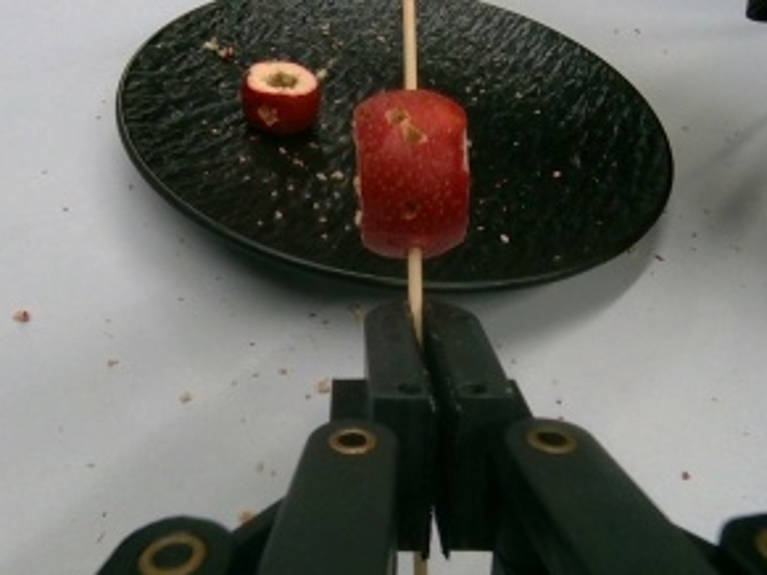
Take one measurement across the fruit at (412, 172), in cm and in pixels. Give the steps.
Physical span ≈ 2.4 cm
Edge pixels: (409, 90), (416, 245)
Span in the image = sqrt((416 - 409)^2 + (245 - 90)^2) = 155 px
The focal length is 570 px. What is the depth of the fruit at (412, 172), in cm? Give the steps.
Distance from the camera = focal length * physical span / span in the image = 570 * 2.4 / 155 = 8.8 cm
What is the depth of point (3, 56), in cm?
25.5
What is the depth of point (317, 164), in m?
0.21
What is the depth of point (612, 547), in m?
0.05
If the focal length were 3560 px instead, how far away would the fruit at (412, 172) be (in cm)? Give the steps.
Distance from the camera = focal length * physical span / span in the image = 3560 * 2.4 / 155 = 55.1 cm
